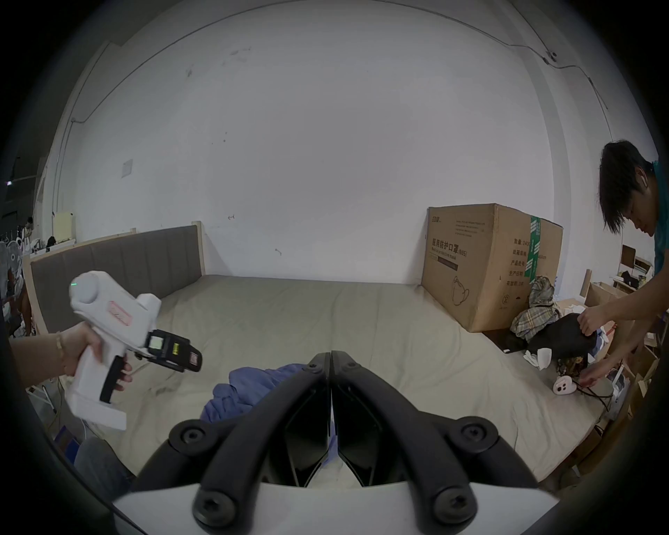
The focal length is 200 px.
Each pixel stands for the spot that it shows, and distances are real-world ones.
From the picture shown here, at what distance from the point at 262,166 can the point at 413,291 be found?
46.56 inches

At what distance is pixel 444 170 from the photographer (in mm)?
1028

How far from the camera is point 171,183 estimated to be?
1.083m

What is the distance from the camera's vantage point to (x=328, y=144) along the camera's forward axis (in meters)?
1.033

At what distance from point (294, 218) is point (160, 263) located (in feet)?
2.717

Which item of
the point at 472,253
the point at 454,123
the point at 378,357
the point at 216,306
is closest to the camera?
the point at 378,357

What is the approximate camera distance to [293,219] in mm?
1153

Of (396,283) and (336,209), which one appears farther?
(396,283)

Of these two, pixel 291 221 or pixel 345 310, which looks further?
pixel 291 221

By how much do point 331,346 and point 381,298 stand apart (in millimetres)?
469

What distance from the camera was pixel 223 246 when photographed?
47.29 inches

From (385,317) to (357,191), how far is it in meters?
0.730

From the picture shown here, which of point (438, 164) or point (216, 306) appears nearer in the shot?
point (216, 306)

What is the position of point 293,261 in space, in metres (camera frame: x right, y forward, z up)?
(-0.257, 1.212, 0.042)

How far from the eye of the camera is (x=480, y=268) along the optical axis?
0.615 metres

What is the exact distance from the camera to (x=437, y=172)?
1037mm

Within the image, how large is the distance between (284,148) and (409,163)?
2.519 feet

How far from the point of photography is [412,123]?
3.163 feet

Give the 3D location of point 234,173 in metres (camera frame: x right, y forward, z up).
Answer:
(-0.649, 1.085, 0.612)

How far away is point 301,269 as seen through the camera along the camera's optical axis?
122.2 cm

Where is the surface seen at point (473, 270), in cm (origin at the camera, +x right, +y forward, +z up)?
(54.7, 65.7, -1.1)

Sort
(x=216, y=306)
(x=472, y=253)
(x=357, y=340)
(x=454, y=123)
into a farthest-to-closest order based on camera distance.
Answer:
(x=454, y=123), (x=216, y=306), (x=472, y=253), (x=357, y=340)

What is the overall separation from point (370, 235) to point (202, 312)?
97.0cm
